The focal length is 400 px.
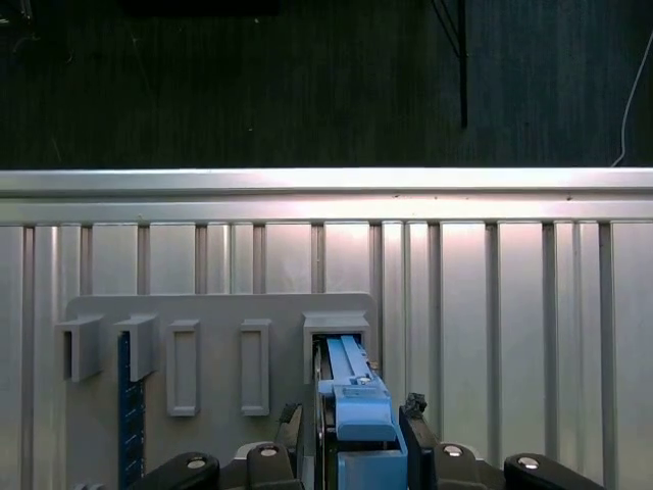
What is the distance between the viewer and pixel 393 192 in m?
0.28

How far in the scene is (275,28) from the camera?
1094 mm

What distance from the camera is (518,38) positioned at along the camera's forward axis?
1123mm

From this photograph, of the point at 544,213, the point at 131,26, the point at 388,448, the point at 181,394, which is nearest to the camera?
the point at 388,448

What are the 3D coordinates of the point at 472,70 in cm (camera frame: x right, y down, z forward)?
(40.5, -49.5, 111.1)

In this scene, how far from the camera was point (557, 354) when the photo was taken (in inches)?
10.83

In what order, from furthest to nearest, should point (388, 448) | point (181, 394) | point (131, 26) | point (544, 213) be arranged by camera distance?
point (131, 26) > point (544, 213) > point (181, 394) > point (388, 448)

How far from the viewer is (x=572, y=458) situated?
0.27 m

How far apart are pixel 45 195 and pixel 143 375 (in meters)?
0.14

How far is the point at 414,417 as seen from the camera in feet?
0.44

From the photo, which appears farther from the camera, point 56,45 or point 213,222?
point 56,45

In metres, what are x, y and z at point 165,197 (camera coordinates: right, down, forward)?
(-0.110, -0.035, 0.275)

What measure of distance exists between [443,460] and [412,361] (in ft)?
0.57

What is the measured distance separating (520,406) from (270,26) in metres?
1.12

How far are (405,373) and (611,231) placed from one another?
174 millimetres

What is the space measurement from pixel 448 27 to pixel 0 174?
1.10 m

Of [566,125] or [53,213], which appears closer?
[53,213]

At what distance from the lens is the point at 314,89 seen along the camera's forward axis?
1.09 m

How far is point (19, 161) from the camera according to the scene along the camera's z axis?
108.2cm

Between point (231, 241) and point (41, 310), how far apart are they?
136mm

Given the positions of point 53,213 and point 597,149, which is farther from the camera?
point 597,149

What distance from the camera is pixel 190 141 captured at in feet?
3.55

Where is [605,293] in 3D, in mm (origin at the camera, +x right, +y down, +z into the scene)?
(194, 31, 277)
